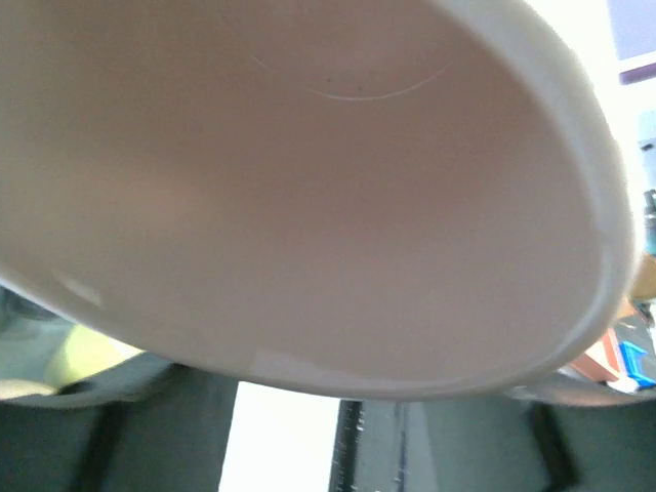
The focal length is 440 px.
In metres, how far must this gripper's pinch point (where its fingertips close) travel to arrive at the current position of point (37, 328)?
0.285

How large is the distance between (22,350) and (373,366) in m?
0.328

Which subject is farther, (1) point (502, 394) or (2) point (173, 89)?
(2) point (173, 89)

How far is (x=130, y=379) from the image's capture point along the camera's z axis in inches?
3.08

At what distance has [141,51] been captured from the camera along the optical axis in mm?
96

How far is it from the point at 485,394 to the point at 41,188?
0.298 feet

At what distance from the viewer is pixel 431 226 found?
0.305 ft

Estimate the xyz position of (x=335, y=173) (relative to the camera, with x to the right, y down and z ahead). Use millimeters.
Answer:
(2, -17, 106)

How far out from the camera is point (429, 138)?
0.322 feet

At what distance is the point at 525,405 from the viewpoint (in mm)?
61

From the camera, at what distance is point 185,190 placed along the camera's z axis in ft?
0.332

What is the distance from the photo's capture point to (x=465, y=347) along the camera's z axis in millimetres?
80

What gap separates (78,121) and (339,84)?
0.058 meters

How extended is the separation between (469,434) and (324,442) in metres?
0.373

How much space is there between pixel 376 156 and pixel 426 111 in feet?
0.050

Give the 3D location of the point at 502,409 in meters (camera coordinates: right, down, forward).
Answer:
(0.027, 0.026, 0.068)

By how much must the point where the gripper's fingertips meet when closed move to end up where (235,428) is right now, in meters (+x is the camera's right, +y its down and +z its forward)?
(-0.080, 0.138, 0.229)

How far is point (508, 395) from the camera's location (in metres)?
0.071

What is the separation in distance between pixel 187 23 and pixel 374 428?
17.18 inches

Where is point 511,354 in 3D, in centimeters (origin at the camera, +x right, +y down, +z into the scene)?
(3.1, 1.8, 7.3)

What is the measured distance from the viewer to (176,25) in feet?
0.326

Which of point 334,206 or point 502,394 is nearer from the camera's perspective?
point 502,394

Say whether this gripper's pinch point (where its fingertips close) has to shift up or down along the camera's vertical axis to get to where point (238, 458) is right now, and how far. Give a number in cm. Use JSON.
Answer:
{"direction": "down", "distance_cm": 15.9}

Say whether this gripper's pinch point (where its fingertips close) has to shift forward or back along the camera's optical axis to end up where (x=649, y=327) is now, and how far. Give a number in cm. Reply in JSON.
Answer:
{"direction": "forward", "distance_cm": 292.5}
